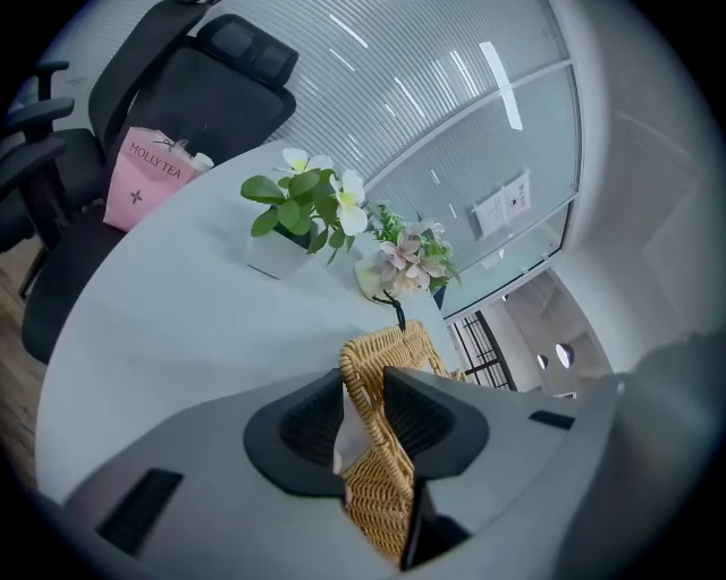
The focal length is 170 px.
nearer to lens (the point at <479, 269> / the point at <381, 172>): The point at <381, 172>.
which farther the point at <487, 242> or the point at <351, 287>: The point at <487, 242>.
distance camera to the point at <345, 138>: 57.3 cm.
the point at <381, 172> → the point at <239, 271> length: 76.9 cm.
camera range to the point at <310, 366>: 17.7 cm.
